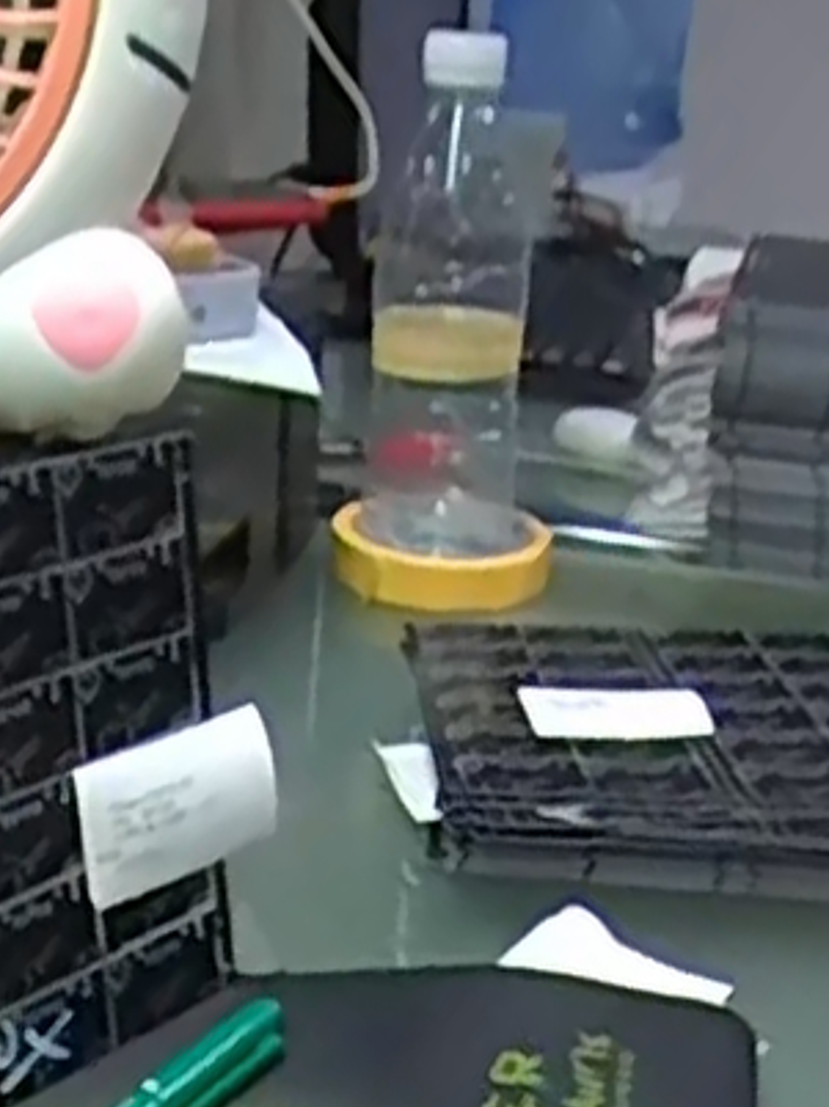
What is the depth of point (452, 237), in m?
0.69
